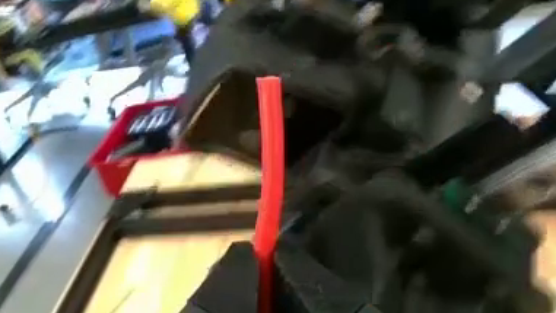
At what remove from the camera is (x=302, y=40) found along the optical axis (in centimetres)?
14.2

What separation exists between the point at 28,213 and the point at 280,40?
2.439 m

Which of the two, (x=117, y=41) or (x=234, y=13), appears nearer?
(x=234, y=13)

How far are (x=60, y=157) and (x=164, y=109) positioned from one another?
0.756 m

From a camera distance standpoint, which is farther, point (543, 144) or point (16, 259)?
point (16, 259)

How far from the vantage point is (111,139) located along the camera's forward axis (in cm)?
224.8

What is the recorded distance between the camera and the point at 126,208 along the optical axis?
607 mm

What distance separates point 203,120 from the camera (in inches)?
5.81

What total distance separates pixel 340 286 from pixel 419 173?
0.214 ft

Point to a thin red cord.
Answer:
[266, 168]

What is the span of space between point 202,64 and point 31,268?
6.715 feet

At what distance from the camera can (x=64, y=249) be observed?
1.913 metres

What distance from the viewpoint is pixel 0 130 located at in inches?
121.40

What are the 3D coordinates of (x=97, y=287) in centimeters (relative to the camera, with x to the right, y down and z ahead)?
(-21.3, 15.4, 52.4)

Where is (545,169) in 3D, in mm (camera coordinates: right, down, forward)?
(59, 3, 115)

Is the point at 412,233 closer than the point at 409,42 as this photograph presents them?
Yes

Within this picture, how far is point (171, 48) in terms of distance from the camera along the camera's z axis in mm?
2672

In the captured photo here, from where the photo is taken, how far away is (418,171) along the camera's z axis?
137 mm
